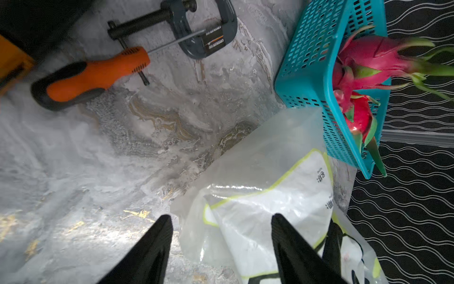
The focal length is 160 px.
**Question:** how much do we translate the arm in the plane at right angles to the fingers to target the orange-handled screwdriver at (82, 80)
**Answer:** Left by 10.4 cm, then up by 6.8 cm.

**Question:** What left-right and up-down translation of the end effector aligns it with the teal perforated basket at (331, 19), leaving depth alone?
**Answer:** Right by 15.2 cm, then up by 12.2 cm.

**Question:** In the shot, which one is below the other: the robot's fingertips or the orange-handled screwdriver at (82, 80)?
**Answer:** The robot's fingertips.

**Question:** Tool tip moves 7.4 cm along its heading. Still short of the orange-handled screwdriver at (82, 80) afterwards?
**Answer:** No.

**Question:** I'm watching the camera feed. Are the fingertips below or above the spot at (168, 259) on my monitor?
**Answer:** Above.

